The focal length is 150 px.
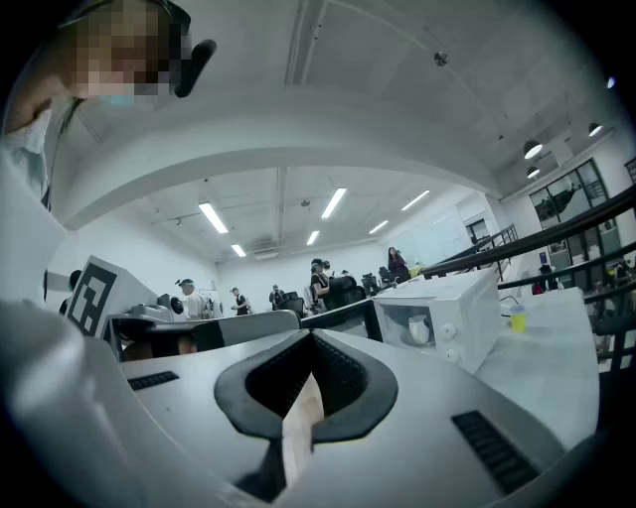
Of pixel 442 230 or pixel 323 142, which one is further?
pixel 442 230

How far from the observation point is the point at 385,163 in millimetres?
1355

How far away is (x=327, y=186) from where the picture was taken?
364.4 cm

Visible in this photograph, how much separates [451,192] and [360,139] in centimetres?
473.5

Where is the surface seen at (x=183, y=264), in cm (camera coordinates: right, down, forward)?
(-380.1, 30.8, 342.7)

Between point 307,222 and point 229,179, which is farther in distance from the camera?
point 307,222

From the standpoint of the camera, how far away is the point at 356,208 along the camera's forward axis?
5.12 m

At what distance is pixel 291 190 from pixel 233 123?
2653 mm

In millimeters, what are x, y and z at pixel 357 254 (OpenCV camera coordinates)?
(1660, 38, 6109)

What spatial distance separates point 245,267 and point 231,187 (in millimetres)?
3635

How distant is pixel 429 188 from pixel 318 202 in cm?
394.9

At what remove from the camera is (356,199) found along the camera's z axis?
4575 millimetres

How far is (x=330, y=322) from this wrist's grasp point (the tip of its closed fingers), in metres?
0.53

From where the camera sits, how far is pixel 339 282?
1606 millimetres

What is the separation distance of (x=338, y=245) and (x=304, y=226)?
5.469ft

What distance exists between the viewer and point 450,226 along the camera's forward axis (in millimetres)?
3825

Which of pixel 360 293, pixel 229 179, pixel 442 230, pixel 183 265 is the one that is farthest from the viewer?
pixel 442 230

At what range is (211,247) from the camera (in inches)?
183.78

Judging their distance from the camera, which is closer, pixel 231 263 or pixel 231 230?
pixel 231 230

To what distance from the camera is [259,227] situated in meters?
4.58

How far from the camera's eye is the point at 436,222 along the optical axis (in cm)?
425.5

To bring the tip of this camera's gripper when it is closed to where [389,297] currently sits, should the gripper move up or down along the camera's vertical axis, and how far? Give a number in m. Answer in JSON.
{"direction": "down", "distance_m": 0.117}

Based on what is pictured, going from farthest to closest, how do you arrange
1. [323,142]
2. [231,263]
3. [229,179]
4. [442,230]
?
1. [231,263]
2. [442,230]
3. [229,179]
4. [323,142]

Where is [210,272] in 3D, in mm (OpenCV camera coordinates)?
(-3958, 696, 4850)

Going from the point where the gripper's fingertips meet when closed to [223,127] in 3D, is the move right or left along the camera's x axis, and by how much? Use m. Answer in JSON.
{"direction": "left", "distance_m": 0.736}

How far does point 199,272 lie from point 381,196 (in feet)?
21.50

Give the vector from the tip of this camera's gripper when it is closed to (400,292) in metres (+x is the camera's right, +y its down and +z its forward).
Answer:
(0.353, 0.107, 0.458)
